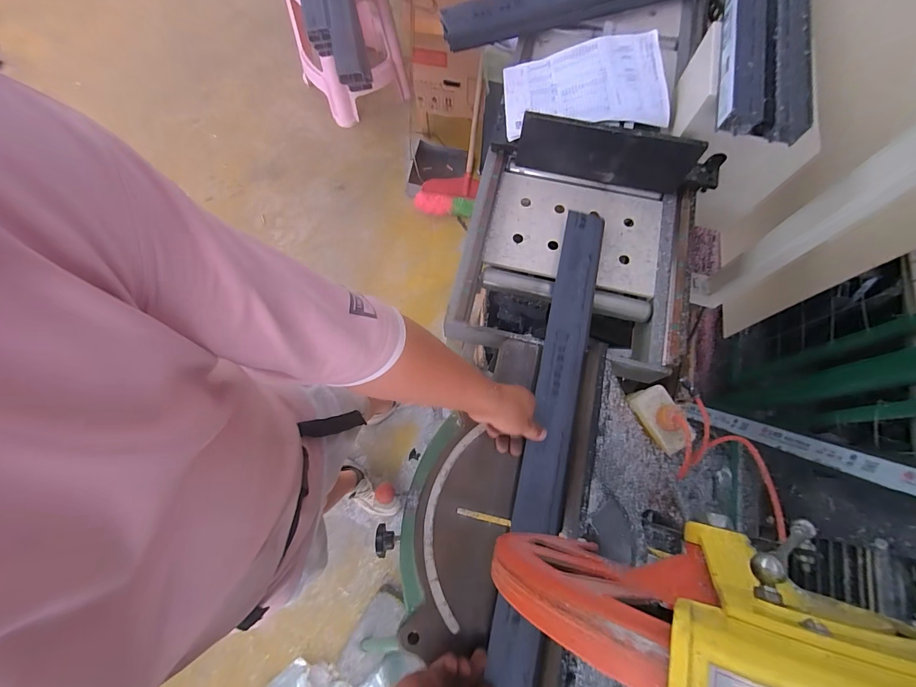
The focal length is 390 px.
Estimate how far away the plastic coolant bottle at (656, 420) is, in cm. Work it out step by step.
Edge pixels: (639, 390), (682, 450)
Real size ≈ 11.5 cm
Size in the image = √((682 − 639)² + (450 − 390)²) = 74 px
Depth = focal length × real size ÷ size in the image = 390 × 11.5 ÷ 74 = 60.6 cm
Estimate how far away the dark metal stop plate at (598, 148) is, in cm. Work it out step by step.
Edge pixels: (518, 139), (693, 169)
Real size ≈ 31.6 cm
Size in the image = √((693 − 518)² + (169 − 139)²) = 178 px
Depth = focal length × real size ÷ size in the image = 390 × 31.6 ÷ 178 = 69.2 cm
